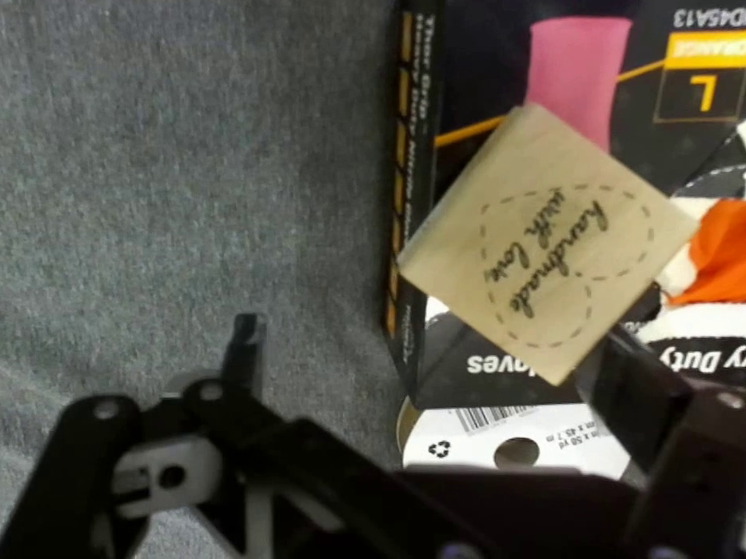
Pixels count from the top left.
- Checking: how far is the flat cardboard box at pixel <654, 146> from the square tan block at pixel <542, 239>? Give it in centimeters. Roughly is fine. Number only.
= 4
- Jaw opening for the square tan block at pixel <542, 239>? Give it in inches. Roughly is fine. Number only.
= 2
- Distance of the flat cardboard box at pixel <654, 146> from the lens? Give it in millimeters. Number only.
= 162
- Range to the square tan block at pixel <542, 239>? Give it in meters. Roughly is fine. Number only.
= 0.15
